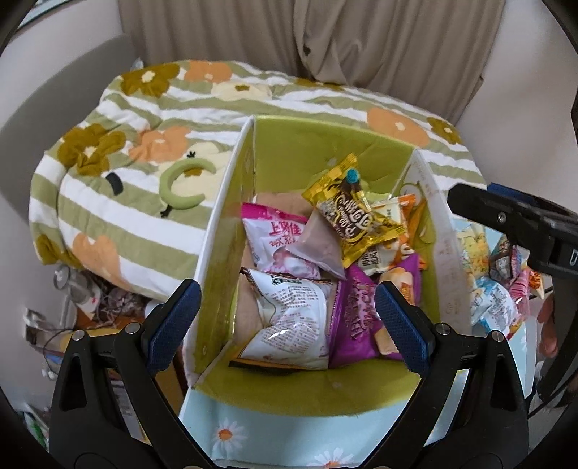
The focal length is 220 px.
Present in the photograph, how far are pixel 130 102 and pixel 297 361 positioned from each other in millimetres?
1009

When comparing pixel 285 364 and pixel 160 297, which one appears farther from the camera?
pixel 160 297

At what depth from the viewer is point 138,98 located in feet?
2.188

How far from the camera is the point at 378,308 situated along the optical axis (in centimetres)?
10.3

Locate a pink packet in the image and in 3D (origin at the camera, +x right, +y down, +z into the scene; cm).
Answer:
[275, 238], at (-1.6, 2.0, 25.8)

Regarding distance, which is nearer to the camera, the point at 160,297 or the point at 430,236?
the point at 430,236

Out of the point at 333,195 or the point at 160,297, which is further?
the point at 160,297

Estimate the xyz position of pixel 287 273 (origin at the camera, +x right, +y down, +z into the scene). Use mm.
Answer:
(-1, 58, 244)

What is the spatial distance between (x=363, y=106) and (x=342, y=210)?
30.81 inches

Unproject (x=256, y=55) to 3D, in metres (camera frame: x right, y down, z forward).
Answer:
(-0.180, -0.921, 0.980)

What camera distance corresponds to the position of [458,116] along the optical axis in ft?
3.244

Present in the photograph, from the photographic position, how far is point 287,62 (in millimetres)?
1005

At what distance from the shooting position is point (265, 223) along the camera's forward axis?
264 mm

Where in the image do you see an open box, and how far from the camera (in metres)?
(220, 202), 0.187 metres

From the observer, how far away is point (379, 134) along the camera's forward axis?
277 millimetres

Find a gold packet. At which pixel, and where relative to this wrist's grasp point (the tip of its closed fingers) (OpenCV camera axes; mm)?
(356,213), offset (74, -43, 104)

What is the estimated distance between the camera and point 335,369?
0.202 meters

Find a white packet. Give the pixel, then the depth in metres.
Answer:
[289,318], 0.175 metres

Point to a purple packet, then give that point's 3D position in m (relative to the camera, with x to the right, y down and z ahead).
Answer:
[361,318], at (0.073, 0.097, 0.201)

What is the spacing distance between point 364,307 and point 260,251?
0.132 m

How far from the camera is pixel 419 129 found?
795 mm

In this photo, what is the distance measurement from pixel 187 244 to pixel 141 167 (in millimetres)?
340
